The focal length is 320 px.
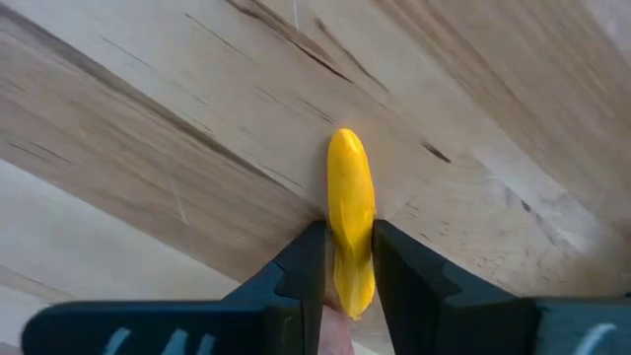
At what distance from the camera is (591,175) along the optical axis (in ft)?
0.343

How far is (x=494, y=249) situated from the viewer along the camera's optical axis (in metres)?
0.118

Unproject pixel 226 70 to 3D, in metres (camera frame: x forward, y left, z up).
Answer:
(0.087, 0.026, 0.030)

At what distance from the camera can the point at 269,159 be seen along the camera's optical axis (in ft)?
0.330

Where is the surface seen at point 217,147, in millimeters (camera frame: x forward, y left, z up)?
(98, 31, 10)

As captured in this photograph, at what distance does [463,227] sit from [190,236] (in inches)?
3.83

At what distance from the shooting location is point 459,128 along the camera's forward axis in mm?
99

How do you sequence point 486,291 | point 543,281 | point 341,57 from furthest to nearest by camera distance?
1. point 543,281
2. point 341,57
3. point 486,291

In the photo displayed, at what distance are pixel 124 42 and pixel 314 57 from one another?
49 millimetres

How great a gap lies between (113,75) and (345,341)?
127 millimetres

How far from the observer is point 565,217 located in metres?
0.112

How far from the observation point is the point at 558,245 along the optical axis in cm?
11.8

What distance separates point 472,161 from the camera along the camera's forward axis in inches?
4.08

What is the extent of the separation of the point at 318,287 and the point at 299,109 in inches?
1.95

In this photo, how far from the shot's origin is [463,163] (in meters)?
0.104

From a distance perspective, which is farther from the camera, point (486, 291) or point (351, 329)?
point (351, 329)

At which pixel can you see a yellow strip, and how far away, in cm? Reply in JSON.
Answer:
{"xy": [350, 215], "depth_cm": 9.9}

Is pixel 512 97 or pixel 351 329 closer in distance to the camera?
pixel 512 97
